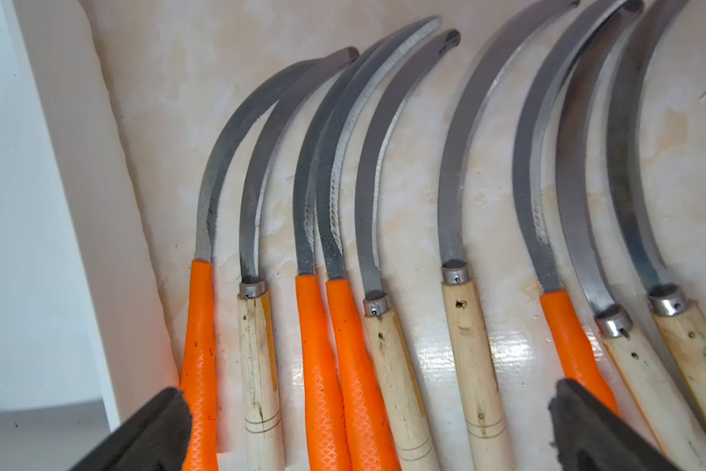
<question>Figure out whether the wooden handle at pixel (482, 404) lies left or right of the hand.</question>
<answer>Right for the wooden handle at pixel (482, 404).</answer>
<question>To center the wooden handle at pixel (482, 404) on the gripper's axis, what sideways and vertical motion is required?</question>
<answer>It's 2.5 inches right and 4.5 inches down.</answer>
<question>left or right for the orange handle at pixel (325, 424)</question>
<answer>Confirmed: left.</answer>
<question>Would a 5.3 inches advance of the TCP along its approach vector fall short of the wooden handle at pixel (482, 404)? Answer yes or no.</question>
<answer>no</answer>
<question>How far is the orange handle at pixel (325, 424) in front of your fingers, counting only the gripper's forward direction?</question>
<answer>I'd say 3.8 inches.</answer>
